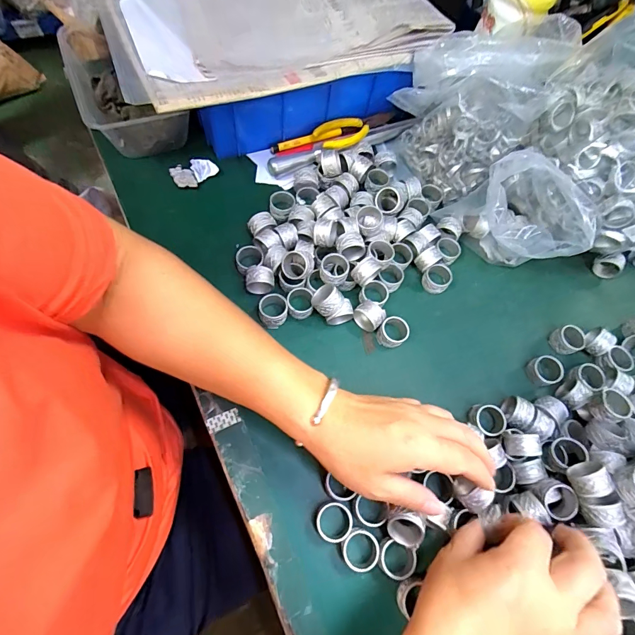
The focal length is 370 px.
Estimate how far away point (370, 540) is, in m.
0.279
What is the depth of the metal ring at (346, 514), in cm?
29.3
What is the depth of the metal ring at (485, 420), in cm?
33.8
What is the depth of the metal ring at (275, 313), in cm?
35.7
